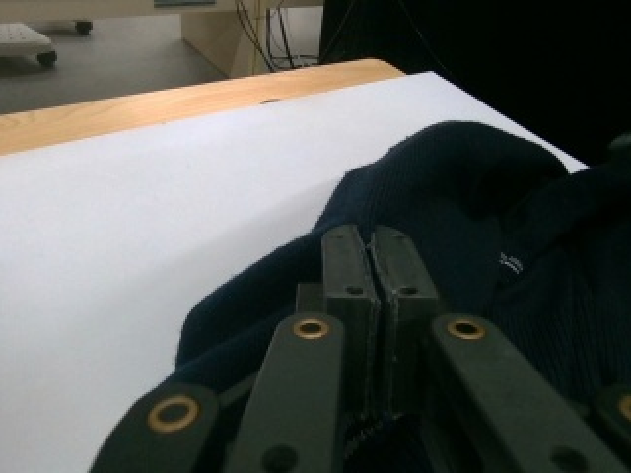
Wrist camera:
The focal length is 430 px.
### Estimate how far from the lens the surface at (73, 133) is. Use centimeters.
40.1

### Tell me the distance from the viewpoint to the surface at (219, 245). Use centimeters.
30.6

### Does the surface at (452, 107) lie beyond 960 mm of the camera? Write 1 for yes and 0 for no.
0

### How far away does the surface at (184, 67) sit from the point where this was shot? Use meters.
1.800

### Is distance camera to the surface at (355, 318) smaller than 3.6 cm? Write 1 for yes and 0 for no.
0

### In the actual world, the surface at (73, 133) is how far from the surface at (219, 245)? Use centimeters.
21.1

